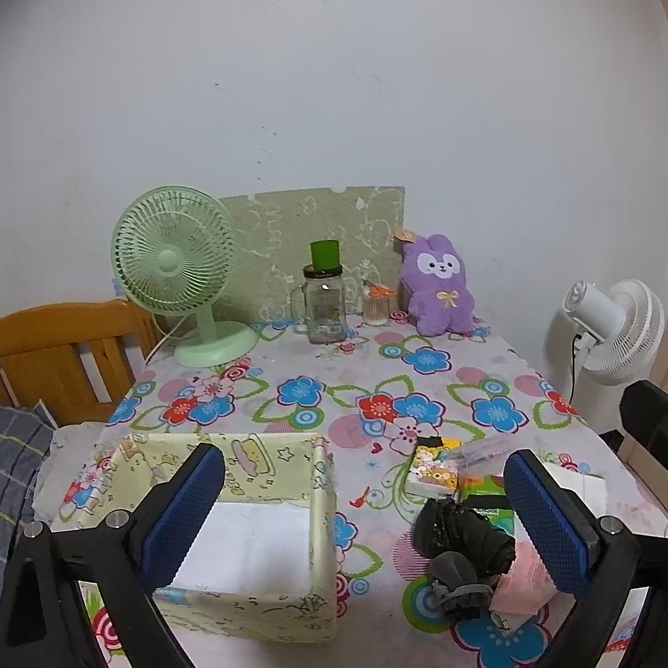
First claim: the purple plush bunny is nearer the camera than the green desk fan. Second claim: the green desk fan is nearer the camera than the purple plush bunny. Which is false, the second claim or the first claim?
Answer: The first claim.
To move the view from the purple plush bunny over to the green desk fan, should the camera pan left or right?
Answer: Left.
In the camera view, does sliding the purple plush bunny toward the green desk fan mean moving it right or left?
Answer: Left.
Adding atmospheric haze in post, where far objects fade toward gray, which of the purple plush bunny or the green desk fan would fade more toward gray?
Answer: The purple plush bunny.
